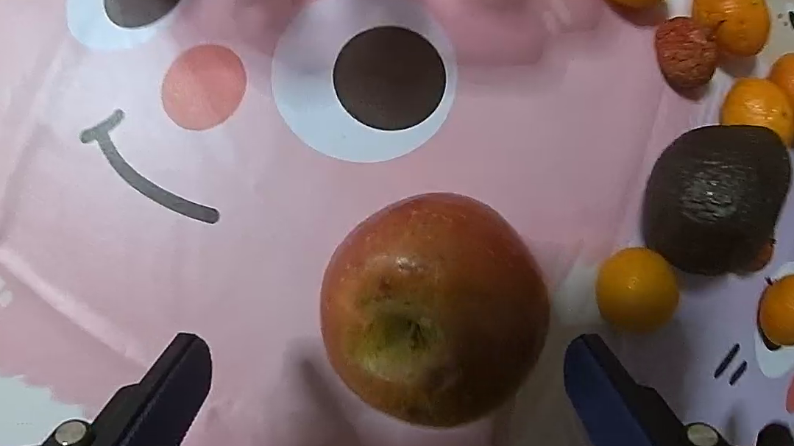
Estimate the red apple at (433, 291)'s real width, not how big it looks in the image.
approx. 62 millimeters
How much distance separates the camera from the red apple at (433, 291)?
approx. 107 millimeters
